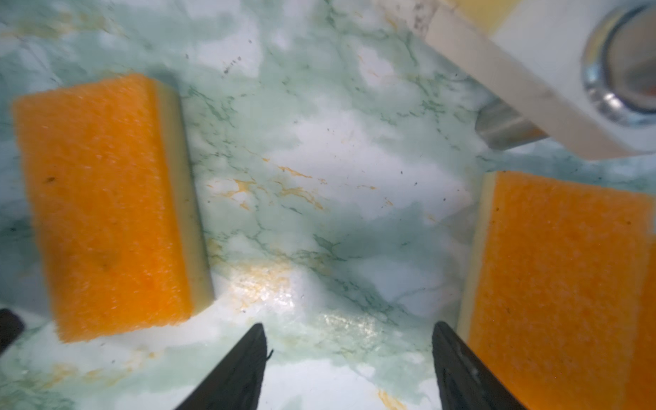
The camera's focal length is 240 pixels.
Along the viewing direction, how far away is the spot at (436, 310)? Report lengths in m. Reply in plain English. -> The spot at (436, 310) is at a depth of 0.130 m.
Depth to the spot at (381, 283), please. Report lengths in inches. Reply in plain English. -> The distance between the lens and the spot at (381, 283) is 5.2 in.
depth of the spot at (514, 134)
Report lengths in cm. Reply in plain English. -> In this image, the depth of the spot at (514, 134) is roughly 10.3 cm.
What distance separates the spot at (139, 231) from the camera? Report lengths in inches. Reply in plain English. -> The estimated depth of the spot at (139, 231) from the camera is 5.2 in.
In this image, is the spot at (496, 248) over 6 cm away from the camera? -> Yes
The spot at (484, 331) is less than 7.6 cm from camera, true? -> No
